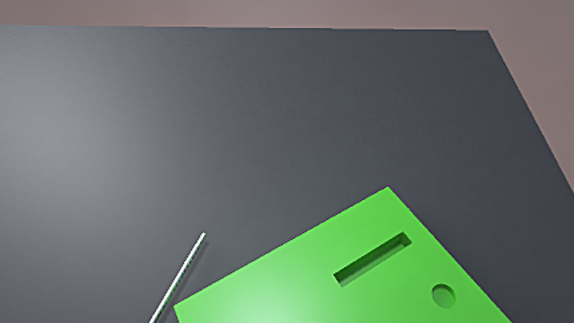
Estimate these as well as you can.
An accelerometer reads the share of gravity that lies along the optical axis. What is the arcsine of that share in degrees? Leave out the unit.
52
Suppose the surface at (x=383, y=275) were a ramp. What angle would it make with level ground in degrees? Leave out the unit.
0
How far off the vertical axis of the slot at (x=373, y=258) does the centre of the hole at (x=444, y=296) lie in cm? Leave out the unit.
5.0
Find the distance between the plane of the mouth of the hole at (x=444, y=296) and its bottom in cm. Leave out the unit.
0.6
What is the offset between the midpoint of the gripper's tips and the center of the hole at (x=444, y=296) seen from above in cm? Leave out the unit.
10.2
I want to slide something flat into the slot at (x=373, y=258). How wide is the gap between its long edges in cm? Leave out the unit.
1.1
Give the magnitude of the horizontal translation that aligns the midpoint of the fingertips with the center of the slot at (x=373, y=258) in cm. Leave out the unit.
8.6
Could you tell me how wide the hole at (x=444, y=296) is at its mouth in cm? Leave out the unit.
1.6
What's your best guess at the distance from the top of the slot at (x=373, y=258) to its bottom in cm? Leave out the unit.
1.5
